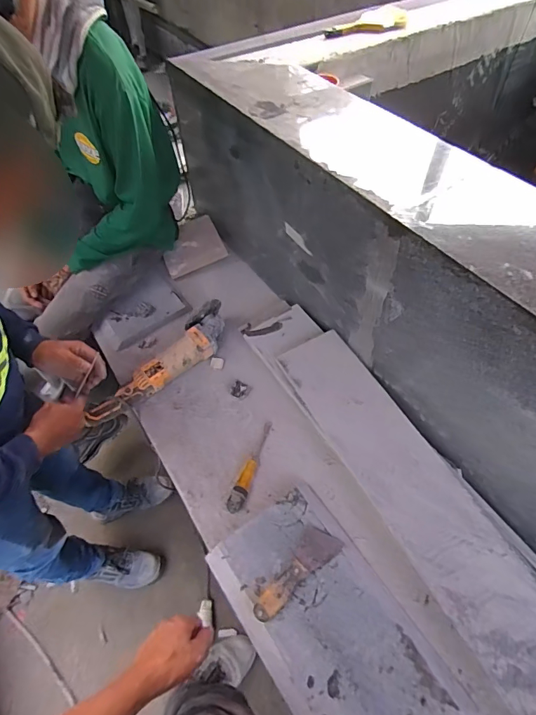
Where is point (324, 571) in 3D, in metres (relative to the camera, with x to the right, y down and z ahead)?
(0.095, 0.358, 0.682)

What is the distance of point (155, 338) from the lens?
3.409 ft

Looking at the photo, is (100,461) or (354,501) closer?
(354,501)

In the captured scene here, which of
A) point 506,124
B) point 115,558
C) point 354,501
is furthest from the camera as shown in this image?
point 506,124

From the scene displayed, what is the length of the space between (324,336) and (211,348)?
0.260 meters

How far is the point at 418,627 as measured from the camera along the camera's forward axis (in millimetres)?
644

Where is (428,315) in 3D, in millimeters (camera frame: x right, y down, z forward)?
(243, -63, 618)

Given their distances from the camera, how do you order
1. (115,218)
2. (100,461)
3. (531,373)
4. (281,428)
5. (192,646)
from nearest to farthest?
(531,373)
(192,646)
(281,428)
(115,218)
(100,461)

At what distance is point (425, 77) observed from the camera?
125.5cm

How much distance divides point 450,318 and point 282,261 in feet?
1.619

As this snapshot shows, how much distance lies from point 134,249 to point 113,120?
1.008ft

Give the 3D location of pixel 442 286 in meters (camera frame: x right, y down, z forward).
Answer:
(0.243, -0.100, 0.569)

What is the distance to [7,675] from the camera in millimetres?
1269

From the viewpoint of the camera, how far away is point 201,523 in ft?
2.498

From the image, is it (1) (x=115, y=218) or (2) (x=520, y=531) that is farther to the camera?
(1) (x=115, y=218)

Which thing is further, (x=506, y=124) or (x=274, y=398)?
(x=506, y=124)

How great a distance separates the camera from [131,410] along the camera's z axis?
0.897 meters

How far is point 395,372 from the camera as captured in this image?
78.9 cm

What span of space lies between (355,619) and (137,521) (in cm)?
108.9

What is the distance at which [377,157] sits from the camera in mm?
709

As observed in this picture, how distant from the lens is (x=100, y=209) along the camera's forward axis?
38.34 inches

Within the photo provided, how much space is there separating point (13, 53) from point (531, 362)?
2.053ft

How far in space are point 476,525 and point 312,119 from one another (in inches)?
30.60
